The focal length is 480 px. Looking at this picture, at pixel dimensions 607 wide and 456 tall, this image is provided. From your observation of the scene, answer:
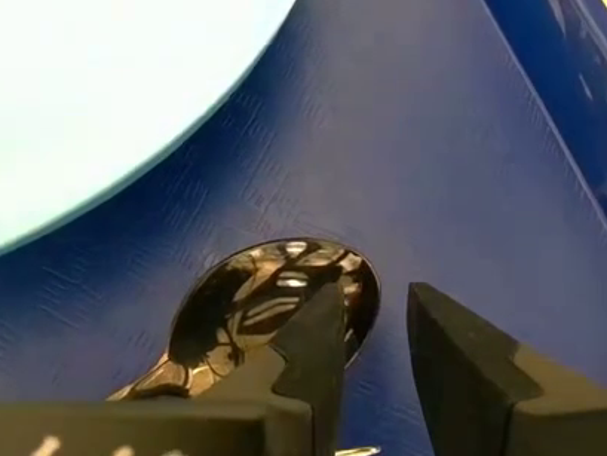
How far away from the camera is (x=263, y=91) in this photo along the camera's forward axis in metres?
0.15

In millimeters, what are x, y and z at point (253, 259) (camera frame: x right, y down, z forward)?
(-13, 8, 127)

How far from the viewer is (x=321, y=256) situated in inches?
5.06

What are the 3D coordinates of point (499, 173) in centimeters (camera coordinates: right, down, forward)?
(6.0, -1.7, 14.3)

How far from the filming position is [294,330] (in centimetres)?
7.8

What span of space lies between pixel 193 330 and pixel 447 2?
13.7 centimetres

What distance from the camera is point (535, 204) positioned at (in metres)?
0.14

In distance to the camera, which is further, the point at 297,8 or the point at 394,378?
the point at 297,8

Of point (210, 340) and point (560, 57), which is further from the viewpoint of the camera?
point (560, 57)

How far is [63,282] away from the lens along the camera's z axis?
127 mm

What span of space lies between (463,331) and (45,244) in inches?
4.28

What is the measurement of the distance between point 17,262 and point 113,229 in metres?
0.03

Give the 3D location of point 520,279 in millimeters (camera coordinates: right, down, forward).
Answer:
(62, 15, 133)

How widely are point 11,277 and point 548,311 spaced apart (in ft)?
0.47

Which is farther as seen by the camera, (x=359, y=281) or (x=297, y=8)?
(x=297, y=8)

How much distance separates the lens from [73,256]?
12.9 cm

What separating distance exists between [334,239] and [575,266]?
0.07 metres

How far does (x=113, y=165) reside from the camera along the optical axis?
0.330 ft

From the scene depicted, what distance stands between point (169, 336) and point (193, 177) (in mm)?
44

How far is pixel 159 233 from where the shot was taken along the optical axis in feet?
0.43

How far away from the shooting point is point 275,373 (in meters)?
0.06
